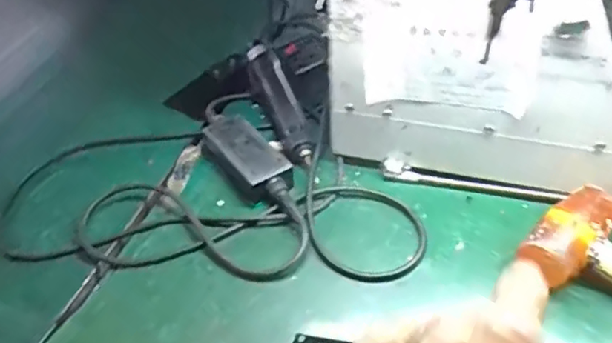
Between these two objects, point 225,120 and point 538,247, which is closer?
point 538,247

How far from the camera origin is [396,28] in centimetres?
51.6

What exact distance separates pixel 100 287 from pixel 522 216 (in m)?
0.411

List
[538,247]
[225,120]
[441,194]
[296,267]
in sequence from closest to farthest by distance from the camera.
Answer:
[538,247] → [296,267] → [441,194] → [225,120]

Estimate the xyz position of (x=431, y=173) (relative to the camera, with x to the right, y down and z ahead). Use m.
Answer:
(0.135, 0.002, 0.636)

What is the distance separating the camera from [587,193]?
1.772ft

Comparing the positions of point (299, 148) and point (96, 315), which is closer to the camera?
point (96, 315)

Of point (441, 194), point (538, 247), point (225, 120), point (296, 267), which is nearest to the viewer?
point (538, 247)

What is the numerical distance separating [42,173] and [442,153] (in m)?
0.452

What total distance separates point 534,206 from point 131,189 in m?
0.418

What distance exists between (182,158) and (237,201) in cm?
9.7

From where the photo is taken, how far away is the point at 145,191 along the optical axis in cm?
64.6

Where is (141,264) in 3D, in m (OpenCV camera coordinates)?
(-0.161, 0.090, 0.581)

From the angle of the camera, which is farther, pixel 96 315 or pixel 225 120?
pixel 225 120

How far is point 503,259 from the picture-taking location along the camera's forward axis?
0.550 metres

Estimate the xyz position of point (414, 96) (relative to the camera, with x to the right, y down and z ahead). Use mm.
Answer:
(101, -70, 554)

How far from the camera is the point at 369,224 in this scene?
58.6cm

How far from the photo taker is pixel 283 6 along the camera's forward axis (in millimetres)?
809

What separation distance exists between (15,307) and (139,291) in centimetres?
12.8

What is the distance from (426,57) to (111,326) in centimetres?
36.4

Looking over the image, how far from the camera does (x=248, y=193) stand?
619mm

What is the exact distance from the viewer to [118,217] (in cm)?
62.0

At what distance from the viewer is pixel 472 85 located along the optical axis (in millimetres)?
537
